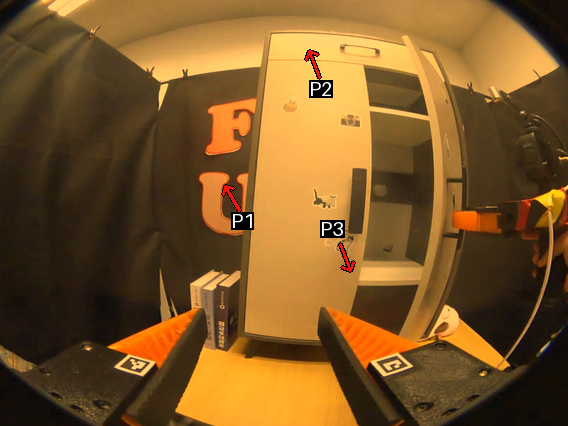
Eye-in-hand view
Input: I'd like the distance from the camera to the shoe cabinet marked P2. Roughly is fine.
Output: ~0.46 m.
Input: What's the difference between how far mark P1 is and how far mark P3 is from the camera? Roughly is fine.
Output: ~0.52 m.
